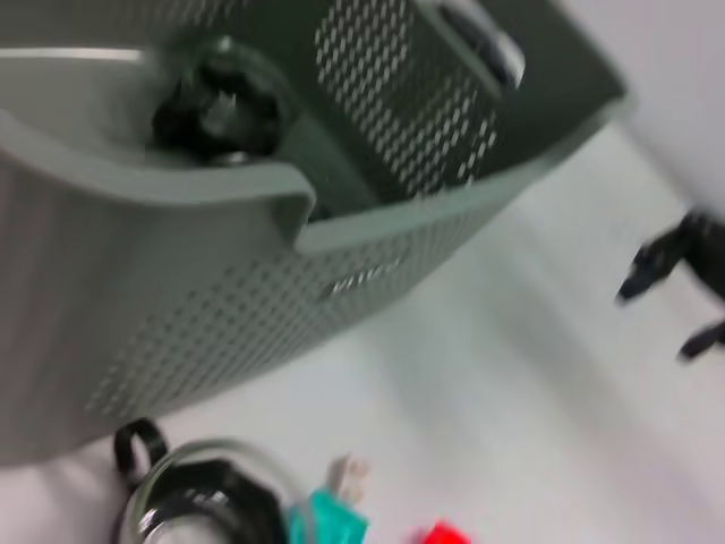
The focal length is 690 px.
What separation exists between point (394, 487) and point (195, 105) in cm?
25.3

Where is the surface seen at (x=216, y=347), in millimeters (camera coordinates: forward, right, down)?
(277, -55, 28)

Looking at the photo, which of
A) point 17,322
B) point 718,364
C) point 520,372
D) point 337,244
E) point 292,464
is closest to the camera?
point 17,322

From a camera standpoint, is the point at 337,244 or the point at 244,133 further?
the point at 244,133

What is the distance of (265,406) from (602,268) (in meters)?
0.406

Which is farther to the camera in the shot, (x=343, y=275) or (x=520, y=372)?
(x=520, y=372)

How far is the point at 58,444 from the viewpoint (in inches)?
11.03

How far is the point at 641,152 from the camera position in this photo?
2.957 feet

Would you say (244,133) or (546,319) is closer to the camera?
(244,133)

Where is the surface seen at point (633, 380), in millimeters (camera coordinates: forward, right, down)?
(568, 227, 84)

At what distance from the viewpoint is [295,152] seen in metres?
0.500

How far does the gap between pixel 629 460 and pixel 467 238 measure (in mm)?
220

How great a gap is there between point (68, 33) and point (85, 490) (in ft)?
0.911

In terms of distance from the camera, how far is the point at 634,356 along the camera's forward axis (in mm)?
590

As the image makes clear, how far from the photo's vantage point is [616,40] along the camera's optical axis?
2.944 feet

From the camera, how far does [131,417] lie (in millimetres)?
300

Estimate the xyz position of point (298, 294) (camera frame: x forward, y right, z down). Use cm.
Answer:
(27.6, -2.3, 0.7)

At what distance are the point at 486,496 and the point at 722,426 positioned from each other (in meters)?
0.302

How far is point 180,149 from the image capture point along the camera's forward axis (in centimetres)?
43.8

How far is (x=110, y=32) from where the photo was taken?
44.3cm

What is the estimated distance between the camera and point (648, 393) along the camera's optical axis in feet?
1.862

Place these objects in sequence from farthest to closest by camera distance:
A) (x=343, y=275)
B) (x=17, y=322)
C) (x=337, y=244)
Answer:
(x=343, y=275), (x=337, y=244), (x=17, y=322)

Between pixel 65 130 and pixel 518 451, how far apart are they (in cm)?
33.8
